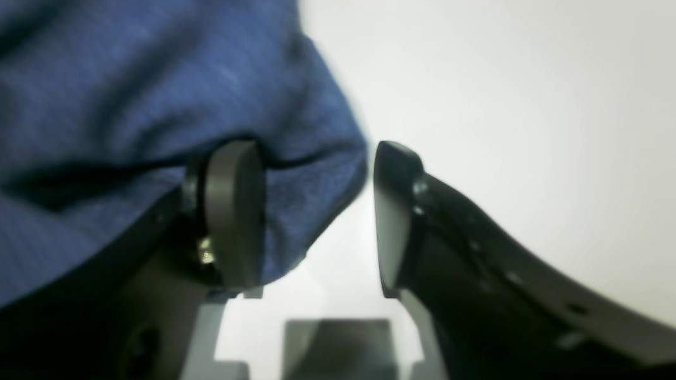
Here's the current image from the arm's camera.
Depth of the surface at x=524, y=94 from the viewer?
That's 12.0 centimetres.
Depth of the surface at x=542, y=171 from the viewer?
That's 11.4 centimetres.
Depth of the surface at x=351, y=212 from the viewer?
That's 10.9 centimetres.
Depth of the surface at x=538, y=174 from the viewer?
That's 11.4 centimetres.
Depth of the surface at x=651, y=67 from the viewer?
That's 12.4 centimetres.
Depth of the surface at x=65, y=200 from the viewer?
That's 10.4 centimetres.
